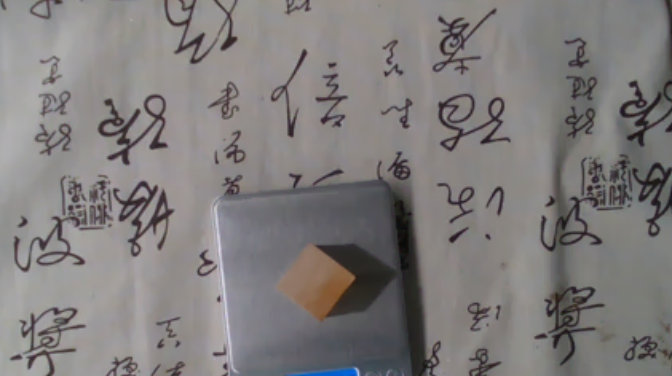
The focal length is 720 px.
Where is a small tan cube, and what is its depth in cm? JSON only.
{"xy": [315, 282], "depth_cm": 37.7}
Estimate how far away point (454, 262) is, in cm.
42.1
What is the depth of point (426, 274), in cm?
42.1
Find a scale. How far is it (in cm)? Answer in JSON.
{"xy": [304, 362], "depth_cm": 40.9}
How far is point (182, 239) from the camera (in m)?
0.419
